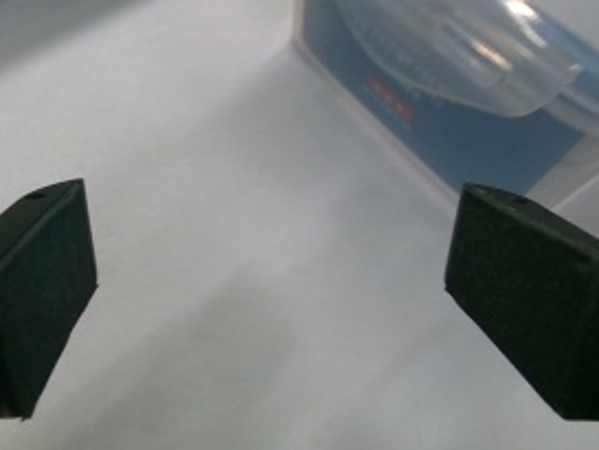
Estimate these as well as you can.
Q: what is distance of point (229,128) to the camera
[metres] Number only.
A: 0.168
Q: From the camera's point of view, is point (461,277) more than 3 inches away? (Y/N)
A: Y.
